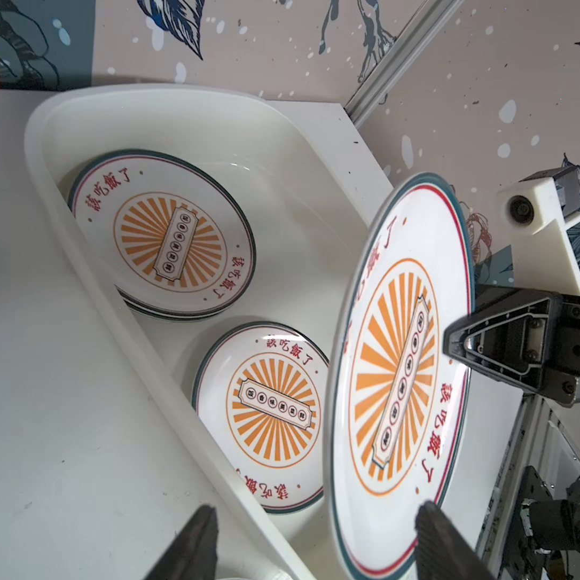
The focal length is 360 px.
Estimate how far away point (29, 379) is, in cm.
27.2
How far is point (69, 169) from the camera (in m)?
0.321
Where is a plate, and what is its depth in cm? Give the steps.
Position in the image: (159, 219)
Opposite edges: (118, 151), (218, 312)
Apparent size = √((218 − 118)² + (312 − 151)²) = 190 px
Physical size ≈ 18.1 cm
Distance = focal length × physical size / apparent size = 360 × 18.1 / 190 = 34.3 cm
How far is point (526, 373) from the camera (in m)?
0.250
